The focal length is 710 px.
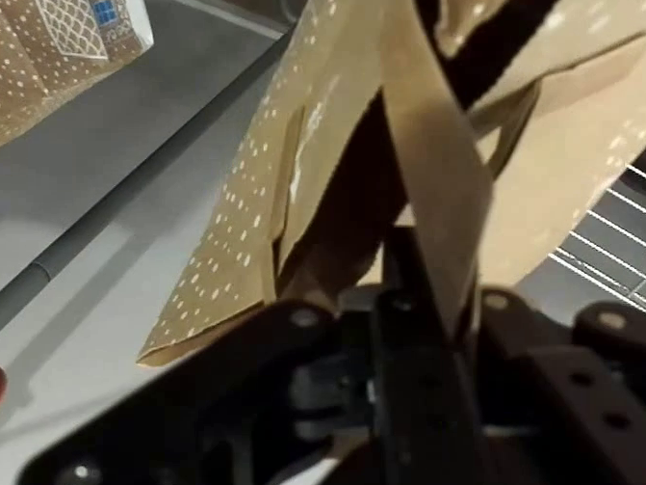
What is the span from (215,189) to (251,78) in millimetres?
231

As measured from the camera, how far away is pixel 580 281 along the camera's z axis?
1222 millimetres

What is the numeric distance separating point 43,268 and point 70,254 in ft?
0.13

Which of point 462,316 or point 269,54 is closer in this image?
point 462,316

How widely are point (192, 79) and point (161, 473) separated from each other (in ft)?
4.66

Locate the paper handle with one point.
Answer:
(437, 169)

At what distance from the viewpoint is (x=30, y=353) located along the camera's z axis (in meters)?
0.82

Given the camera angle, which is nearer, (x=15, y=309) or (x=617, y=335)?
(x=617, y=335)

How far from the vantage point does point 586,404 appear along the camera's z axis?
0.10 meters

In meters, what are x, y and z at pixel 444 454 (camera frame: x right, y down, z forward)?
(0.014, 0.025, 0.084)

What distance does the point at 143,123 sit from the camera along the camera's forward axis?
4.134 feet

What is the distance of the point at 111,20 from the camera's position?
1.980ft

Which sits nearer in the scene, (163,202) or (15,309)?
(15,309)

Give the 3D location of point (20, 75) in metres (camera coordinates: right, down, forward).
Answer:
(-0.222, -0.122, 0.503)

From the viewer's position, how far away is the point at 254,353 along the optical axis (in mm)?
112

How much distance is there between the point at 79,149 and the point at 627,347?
1.15 metres

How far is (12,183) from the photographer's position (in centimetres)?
104.6

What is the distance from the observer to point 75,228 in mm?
802
